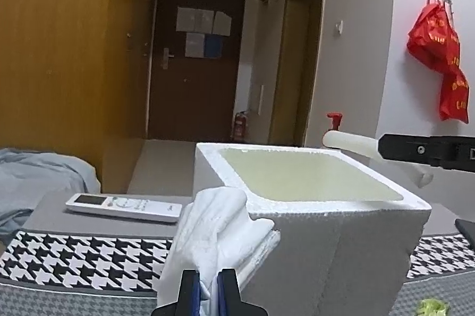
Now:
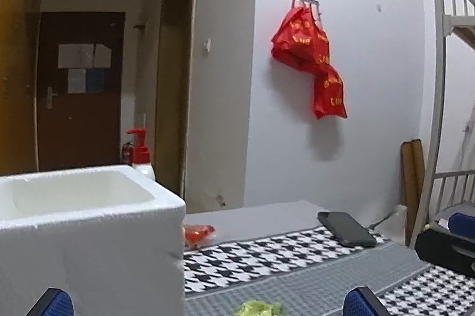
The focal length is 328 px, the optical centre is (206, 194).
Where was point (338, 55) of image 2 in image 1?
[466, 58]
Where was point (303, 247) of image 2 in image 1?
[448, 252]
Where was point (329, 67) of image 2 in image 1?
[458, 70]
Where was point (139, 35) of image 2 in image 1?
[261, 6]
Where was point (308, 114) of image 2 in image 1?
[434, 113]
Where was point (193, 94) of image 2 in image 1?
[319, 74]
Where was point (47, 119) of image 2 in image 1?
[161, 79]
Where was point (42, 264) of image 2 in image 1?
[316, 252]
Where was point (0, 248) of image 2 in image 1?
[284, 233]
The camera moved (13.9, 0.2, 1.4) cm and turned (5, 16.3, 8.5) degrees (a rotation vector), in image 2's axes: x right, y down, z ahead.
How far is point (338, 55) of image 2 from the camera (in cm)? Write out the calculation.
Same point in image 1: (466, 58)
Lens distortion: too large to triangulate
Depth by eye ≈ 165.0 cm
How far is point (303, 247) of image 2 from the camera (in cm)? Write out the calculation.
Same point in image 1: (448, 252)
Lens distortion: too large to triangulate
Depth by eye ≈ 56.6 cm
